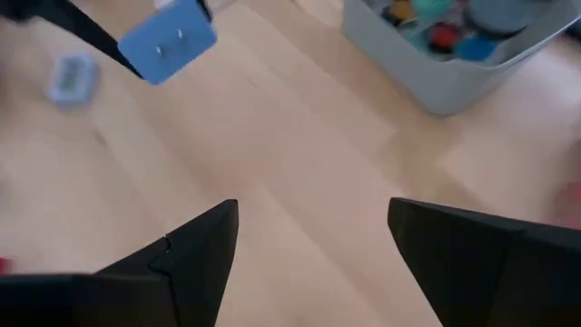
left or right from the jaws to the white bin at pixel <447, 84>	right
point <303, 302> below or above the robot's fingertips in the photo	below
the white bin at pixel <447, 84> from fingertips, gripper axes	13.0 cm right, 2.9 cm up and 17.8 cm forward
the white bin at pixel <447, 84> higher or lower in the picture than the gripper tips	higher
